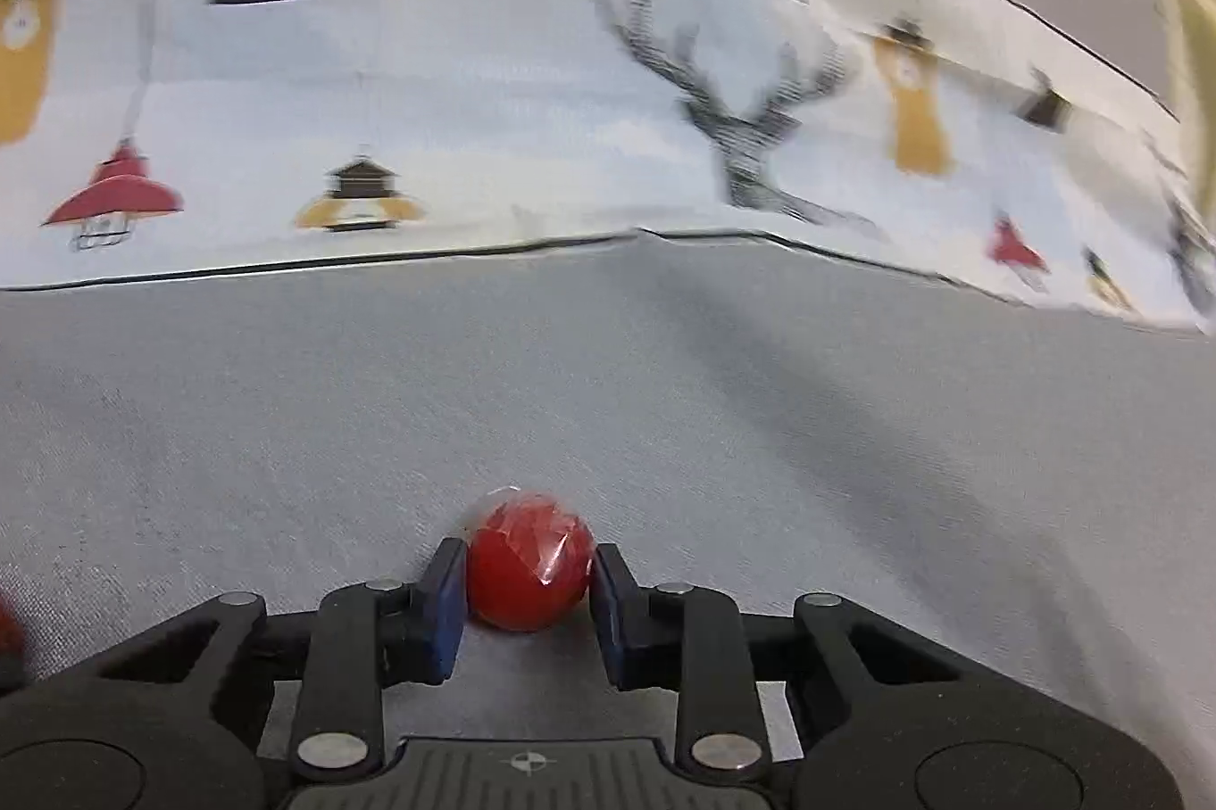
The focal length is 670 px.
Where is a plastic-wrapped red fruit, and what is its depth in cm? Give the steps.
Location: (529, 557)
Opposite edges: (517, 630), (539, 494)
Size in the image = sqrt((539 - 517)^2 + (630 - 494)^2) = 138 px
Physical size ≈ 2.9 cm
Distance from the camera = focal length * physical size / size in the image = 670 * 2.9 / 138 = 14.1 cm
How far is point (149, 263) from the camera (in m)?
0.263
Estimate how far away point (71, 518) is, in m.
0.152
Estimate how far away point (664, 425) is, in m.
0.213
